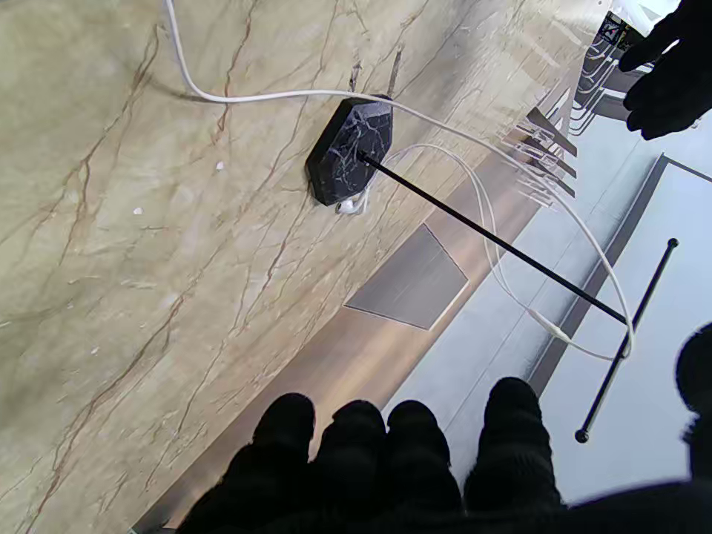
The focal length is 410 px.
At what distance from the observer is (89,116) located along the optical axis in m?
0.170

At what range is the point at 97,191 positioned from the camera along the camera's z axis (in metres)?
0.192

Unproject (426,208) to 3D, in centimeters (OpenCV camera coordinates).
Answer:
(10.8, -9.0, 61.1)

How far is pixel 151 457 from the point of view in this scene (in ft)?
1.283

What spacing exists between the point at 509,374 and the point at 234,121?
1.796ft

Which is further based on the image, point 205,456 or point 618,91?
point 618,91

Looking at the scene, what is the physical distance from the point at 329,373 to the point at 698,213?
2.916 ft

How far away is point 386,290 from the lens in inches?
25.67

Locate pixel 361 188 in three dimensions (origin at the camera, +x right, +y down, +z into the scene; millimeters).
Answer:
(6, -71, 366)

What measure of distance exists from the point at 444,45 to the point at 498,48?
0.144 meters

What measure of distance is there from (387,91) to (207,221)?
18.0 centimetres

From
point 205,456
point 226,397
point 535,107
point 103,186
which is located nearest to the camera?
point 103,186

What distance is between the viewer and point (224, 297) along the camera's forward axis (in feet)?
1.068

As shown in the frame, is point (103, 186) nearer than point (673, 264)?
Yes

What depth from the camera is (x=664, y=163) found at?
932 millimetres

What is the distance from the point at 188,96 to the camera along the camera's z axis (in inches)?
7.82

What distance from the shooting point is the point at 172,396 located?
1.166 feet

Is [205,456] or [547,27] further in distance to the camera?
[547,27]

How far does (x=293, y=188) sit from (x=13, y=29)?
18.4 centimetres

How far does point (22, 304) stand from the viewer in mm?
197

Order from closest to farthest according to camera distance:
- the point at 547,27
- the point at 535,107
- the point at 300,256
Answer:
the point at 300,256
the point at 547,27
the point at 535,107

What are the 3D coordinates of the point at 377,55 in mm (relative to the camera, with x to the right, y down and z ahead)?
(16, -153, 292)

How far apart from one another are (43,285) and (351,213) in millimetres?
257
